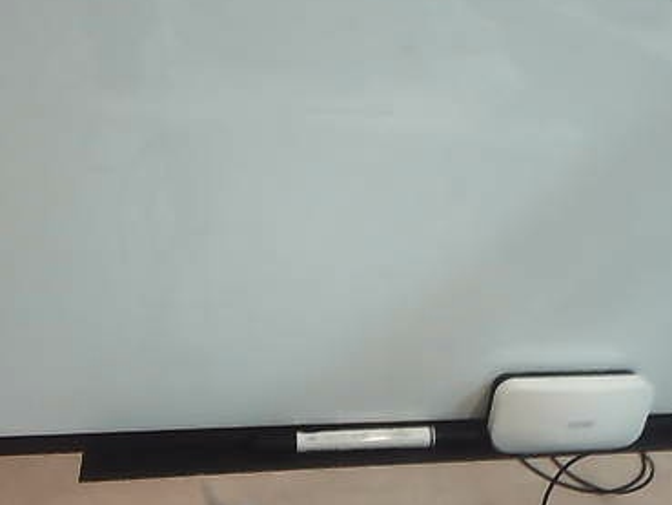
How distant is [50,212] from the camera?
510mm

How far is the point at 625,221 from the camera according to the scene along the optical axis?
59.3cm

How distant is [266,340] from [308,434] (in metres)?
0.086

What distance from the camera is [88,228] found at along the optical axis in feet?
1.705

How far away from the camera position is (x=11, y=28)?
17.96 inches

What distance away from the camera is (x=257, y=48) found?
0.486 metres

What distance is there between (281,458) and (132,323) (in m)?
0.150

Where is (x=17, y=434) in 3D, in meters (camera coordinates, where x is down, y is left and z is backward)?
(0.125, 0.219, -0.581)

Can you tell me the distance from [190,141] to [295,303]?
13.9cm

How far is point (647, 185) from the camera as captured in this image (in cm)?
58.3

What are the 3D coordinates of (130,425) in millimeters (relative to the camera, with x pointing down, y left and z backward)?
(123, 146, -596)

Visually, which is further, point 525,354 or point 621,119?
point 525,354

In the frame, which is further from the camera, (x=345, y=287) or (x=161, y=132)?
(x=345, y=287)

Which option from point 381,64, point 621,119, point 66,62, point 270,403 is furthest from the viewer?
point 270,403

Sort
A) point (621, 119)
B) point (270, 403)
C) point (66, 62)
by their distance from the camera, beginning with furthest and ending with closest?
point (270, 403) → point (621, 119) → point (66, 62)

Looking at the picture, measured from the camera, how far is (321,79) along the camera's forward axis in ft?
1.647

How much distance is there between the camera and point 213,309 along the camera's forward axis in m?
0.564

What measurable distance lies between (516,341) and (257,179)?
9.51 inches

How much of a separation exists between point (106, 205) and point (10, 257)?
6.9cm

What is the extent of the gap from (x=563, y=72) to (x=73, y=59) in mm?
302

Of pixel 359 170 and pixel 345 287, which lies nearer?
pixel 359 170

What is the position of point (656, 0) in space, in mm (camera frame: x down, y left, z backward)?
(-160, -203, -518)

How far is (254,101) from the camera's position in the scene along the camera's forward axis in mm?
501
